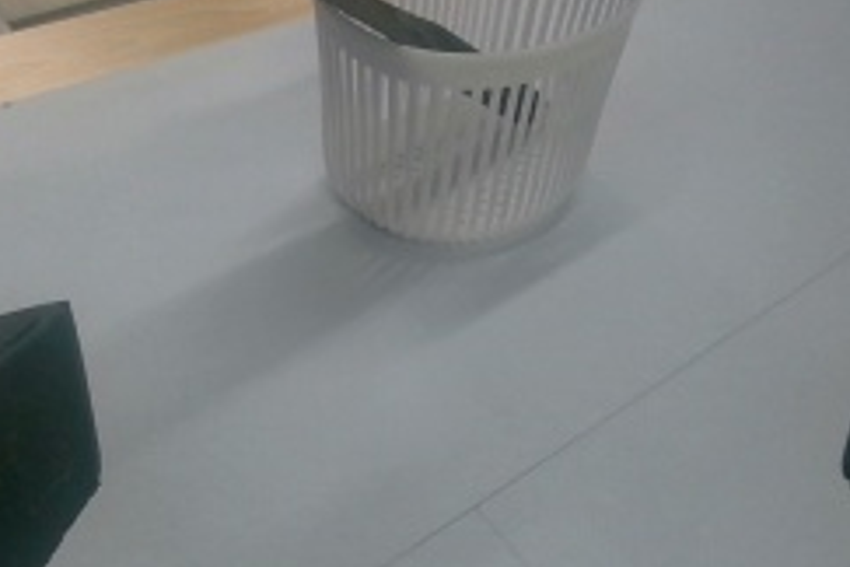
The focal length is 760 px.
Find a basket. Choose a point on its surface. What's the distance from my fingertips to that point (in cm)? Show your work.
Where the fingertips would meet: pixel (456, 366), depth ≈ 10.8 cm
Basket: pixel (456, 127), depth ≈ 27.7 cm
Forward = object depth - fingertip depth = 27.7 - 10.8 = 16.9 cm
Right of the fingertips ≈ 0.7 cm
Down from the fingertips ≈ -9.5 cm
Distance = √(forward² + right² + down²) = √(16.9² + 0.7² + (-9.5)²) = 19.4 cm
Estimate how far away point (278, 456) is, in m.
0.26
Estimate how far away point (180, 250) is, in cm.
31.8
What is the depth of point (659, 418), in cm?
28.9
